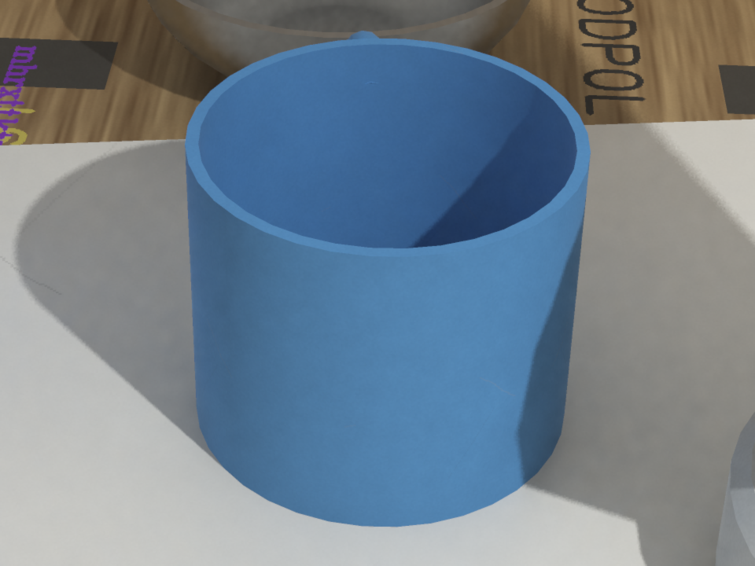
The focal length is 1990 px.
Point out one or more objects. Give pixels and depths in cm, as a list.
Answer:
- mug (381, 332): 42.4 cm

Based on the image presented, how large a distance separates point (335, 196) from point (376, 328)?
90 mm

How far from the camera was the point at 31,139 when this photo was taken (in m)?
0.591

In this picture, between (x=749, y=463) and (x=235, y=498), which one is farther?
(x=235, y=498)

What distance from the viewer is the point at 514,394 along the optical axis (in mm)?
449

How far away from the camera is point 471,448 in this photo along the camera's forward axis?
450 millimetres

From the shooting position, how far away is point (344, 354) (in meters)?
0.429

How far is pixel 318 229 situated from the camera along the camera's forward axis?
51.2 cm

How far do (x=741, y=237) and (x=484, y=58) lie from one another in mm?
115

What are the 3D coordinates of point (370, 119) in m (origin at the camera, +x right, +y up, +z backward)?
(-0.002, 0.041, -0.496)

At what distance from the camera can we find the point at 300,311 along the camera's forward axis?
0.426 metres

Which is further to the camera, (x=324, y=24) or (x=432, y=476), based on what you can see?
(x=324, y=24)

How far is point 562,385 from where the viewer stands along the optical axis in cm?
47.2

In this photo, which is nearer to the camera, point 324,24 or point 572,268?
point 572,268

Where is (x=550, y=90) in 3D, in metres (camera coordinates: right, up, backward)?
(0.041, 0.045, -0.467)

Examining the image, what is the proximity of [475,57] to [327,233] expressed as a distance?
2.57 inches

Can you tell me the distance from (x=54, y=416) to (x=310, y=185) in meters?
0.086

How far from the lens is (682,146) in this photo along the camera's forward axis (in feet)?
1.941
